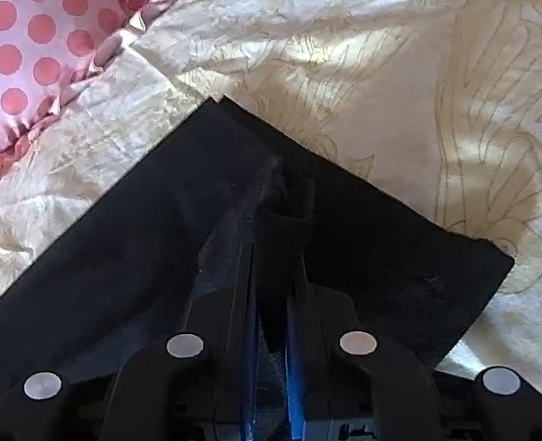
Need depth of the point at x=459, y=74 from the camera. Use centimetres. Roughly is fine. 17 centimetres
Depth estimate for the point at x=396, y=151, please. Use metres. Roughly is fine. 0.17 metres
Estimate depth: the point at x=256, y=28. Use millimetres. 287 millimetres
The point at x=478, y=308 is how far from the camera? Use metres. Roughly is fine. 0.12 metres
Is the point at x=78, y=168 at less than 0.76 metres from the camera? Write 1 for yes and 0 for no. 1
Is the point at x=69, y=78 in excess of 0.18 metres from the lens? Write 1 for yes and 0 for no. 1
